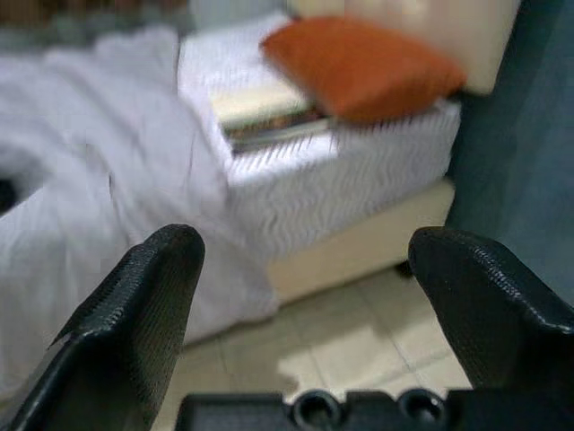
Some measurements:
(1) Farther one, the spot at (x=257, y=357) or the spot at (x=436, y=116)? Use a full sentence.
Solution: Looking at the spot at (x=257, y=357) and the spot at (x=436, y=116), the one further back is the spot at (x=257, y=357).
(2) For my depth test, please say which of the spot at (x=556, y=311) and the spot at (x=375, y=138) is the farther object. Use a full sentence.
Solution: Between the spot at (x=556, y=311) and the spot at (x=375, y=138), the one lying at greater depth is the spot at (x=375, y=138).
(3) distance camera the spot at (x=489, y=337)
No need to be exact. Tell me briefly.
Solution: The spot at (x=489, y=337) sits 7 cm from the camera.
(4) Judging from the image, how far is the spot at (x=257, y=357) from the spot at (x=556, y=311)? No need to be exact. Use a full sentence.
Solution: The distance separating the spot at (x=257, y=357) and the spot at (x=556, y=311) is roughly 85 cm.
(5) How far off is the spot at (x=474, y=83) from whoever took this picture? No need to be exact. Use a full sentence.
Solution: From where the picture was taken, the spot at (x=474, y=83) is about 65 cm away.
